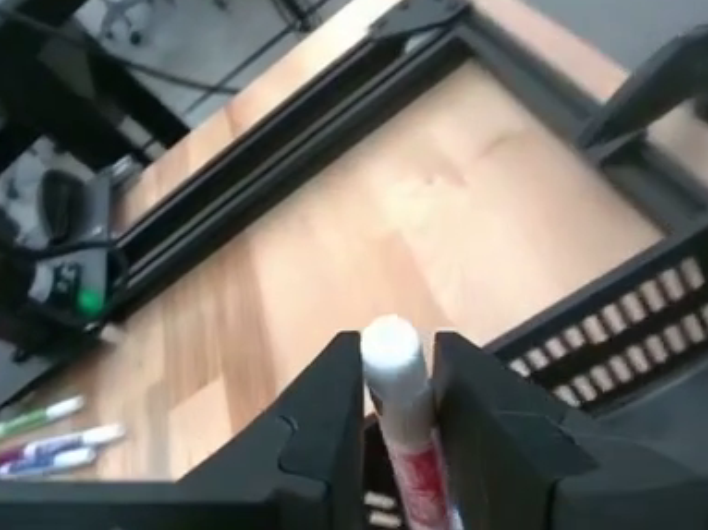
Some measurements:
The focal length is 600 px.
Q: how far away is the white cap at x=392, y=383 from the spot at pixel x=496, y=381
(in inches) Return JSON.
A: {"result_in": 0.7}
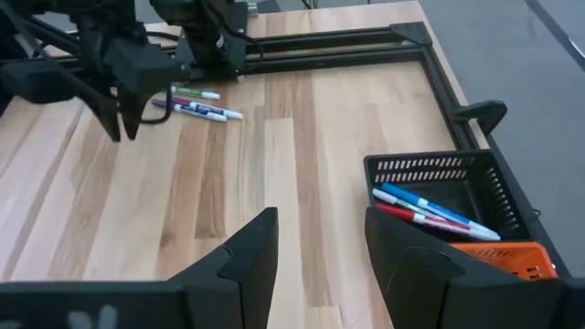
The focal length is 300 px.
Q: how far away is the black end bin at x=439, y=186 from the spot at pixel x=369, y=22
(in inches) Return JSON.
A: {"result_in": 13.9}
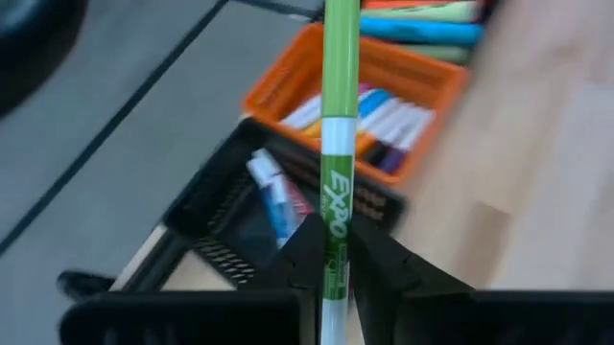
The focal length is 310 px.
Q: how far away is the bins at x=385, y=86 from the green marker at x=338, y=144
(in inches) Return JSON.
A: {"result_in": 8.6}
